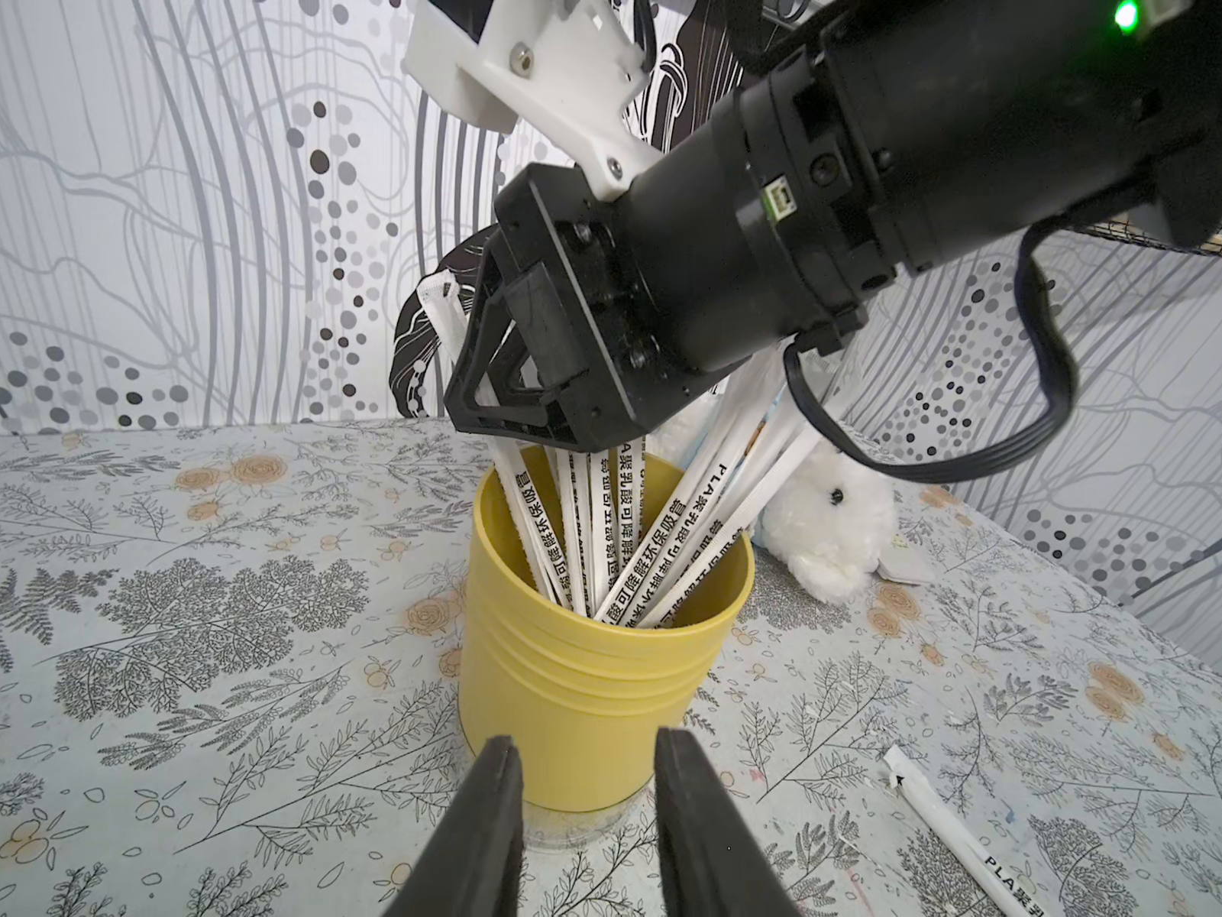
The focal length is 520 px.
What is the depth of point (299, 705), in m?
0.281
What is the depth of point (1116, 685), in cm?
44.1
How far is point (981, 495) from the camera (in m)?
0.689
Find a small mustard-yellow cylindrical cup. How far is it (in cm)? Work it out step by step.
Pixel: (576, 685)
Opposite edges: (465, 625), (698, 685)
Apparent size = sqrt((698 - 465)**2 + (685 - 625)**2) = 241 px
True size ~ 9.1 cm
Depth = focal length * true size / apparent size = 520 * 9.1 / 241 = 19.6 cm
